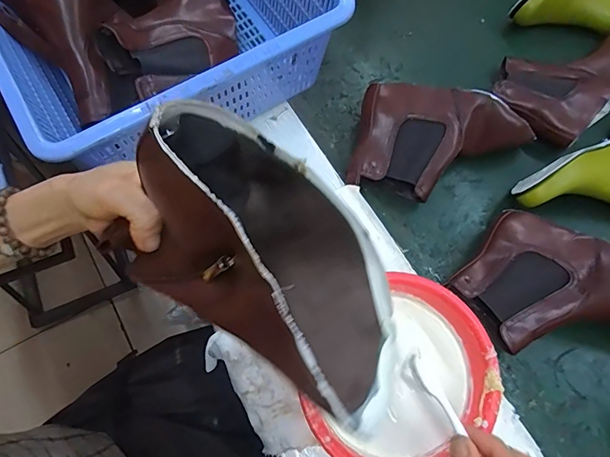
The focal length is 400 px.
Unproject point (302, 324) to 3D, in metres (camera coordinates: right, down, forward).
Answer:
(-0.002, 0.071, 0.299)

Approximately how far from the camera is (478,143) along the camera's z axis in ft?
1.848

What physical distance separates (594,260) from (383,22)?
510mm

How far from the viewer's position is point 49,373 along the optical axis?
3.813ft

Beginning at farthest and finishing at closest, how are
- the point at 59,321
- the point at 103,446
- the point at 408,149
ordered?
the point at 59,321 → the point at 408,149 → the point at 103,446

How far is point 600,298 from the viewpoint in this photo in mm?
449

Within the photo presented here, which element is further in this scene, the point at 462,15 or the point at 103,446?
the point at 462,15

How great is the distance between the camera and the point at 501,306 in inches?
18.98

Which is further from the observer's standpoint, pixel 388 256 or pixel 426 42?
pixel 426 42

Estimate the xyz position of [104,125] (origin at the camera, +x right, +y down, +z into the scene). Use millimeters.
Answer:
(-194, -99, 391)

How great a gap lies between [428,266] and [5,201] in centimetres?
46.6

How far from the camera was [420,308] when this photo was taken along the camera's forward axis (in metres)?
0.449

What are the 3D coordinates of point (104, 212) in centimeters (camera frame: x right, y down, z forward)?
(-14.7, -1.2, 29.7)

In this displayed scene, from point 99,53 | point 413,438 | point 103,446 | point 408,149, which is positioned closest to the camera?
point 103,446

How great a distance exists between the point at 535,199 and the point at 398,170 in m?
0.179

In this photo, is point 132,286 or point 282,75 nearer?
point 282,75

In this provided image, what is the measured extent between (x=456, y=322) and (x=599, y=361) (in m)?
0.236

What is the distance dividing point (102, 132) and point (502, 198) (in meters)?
0.524

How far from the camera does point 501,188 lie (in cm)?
59.3

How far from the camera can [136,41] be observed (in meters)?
0.475

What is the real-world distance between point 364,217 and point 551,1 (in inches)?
20.42

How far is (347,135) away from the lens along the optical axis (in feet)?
2.027

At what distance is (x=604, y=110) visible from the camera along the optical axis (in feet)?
2.145
